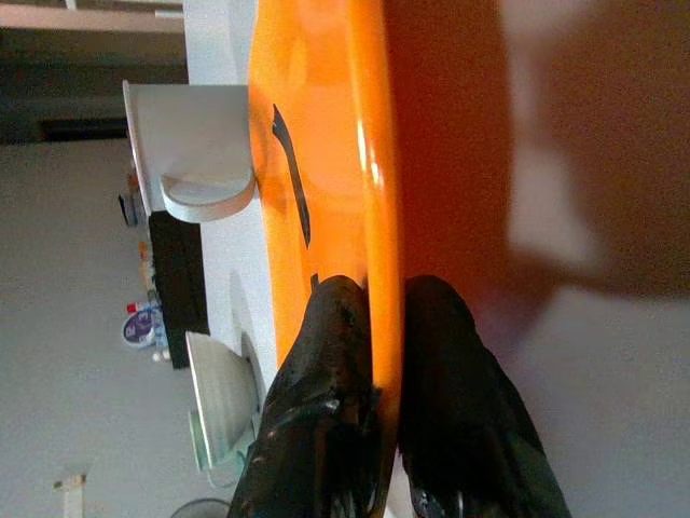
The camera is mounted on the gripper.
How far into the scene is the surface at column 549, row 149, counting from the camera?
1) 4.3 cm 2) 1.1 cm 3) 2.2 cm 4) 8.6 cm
4)
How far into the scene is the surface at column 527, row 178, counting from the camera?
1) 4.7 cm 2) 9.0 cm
2)
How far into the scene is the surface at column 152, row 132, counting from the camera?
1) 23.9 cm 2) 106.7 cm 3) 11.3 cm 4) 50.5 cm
1)
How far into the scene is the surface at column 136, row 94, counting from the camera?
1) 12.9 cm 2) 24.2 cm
2)
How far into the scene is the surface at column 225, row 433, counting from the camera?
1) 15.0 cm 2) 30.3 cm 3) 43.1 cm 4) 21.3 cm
3)
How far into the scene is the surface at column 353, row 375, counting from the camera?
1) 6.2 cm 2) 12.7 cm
1)
